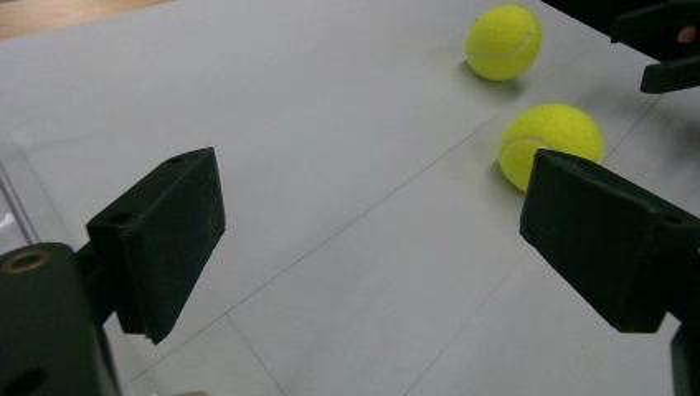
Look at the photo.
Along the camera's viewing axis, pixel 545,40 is 43.0 centimetres out.
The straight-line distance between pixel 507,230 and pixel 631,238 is 19.3 centimetres.
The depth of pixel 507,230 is 25.2 centimetres.
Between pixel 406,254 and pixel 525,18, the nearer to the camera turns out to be pixel 406,254.
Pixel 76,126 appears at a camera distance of 24.5 centimetres.
